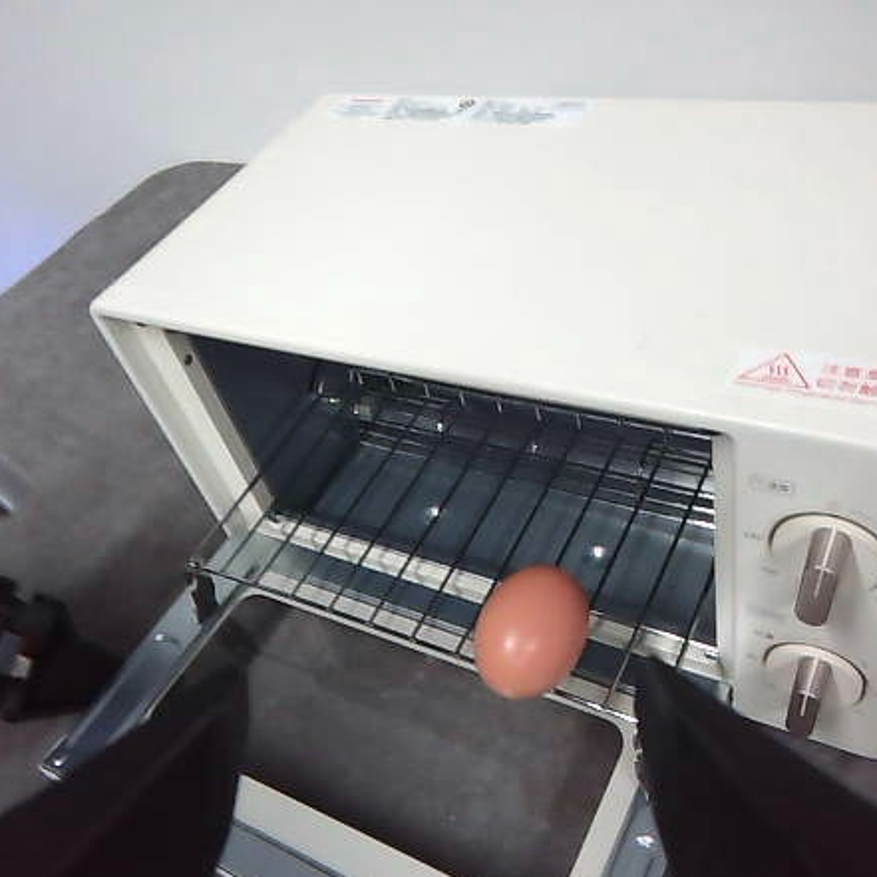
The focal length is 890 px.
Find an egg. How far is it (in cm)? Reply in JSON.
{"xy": [535, 631], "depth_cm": 36.9}
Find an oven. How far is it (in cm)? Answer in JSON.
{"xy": [623, 219], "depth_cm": 36.9}
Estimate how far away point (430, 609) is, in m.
0.47
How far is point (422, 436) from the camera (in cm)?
56.5
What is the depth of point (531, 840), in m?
0.41
